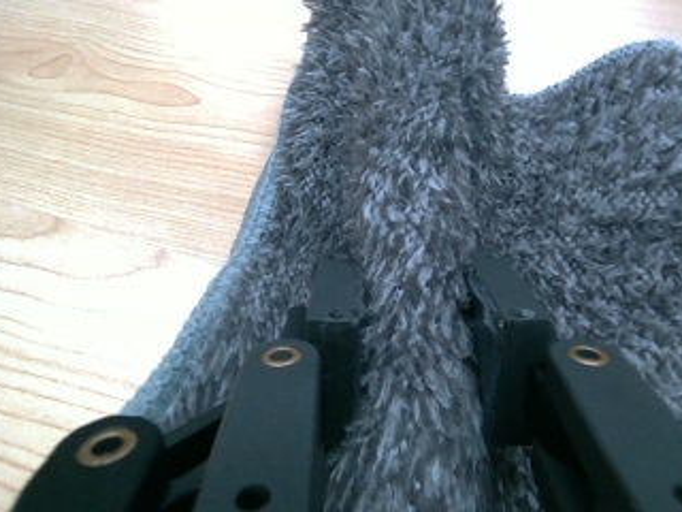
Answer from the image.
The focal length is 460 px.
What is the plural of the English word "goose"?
The plural of "goose" is "geese".

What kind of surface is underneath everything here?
It is a light surface with a wood-grain pattern.

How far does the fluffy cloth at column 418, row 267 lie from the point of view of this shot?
approx. 8.6 centimeters

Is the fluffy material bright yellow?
No, the fluffy material is grey.

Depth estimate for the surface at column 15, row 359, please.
approx. 11.4 centimeters

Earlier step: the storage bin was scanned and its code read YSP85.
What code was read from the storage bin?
YSP85

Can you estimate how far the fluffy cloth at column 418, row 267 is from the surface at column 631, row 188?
approx. 6.0 centimeters

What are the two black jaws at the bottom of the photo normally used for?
Gripping and holding objects

